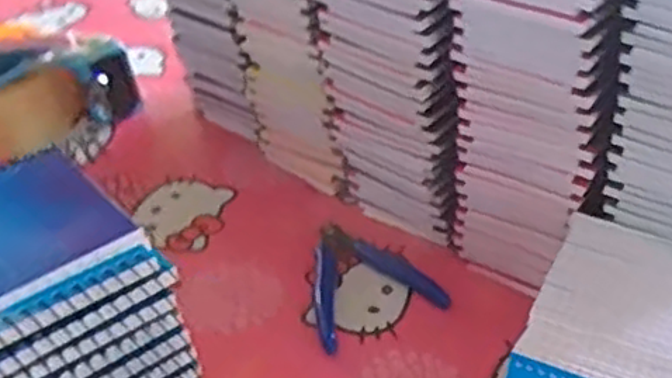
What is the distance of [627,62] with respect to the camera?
419mm

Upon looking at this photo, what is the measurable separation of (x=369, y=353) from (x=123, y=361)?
189mm

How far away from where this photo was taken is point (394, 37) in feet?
1.68

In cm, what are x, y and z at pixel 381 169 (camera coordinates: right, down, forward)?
(3.5, -1.4, 59.8)

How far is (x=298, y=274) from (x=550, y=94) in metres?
0.22

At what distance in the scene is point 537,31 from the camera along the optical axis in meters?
0.44

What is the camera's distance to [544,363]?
0.40 meters

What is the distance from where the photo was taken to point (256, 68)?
0.65 metres

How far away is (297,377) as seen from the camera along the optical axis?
50.2 cm

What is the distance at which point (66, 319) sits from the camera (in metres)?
0.33

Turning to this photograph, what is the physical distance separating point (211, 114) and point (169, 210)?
12.8cm

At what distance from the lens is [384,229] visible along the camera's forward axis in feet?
1.99

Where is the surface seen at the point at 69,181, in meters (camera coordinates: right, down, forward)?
(-0.118, -0.003, 0.402)

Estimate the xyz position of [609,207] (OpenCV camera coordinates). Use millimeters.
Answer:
(161, 10, 464)

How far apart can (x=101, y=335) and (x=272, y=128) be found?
1.159 feet

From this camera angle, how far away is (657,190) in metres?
0.44
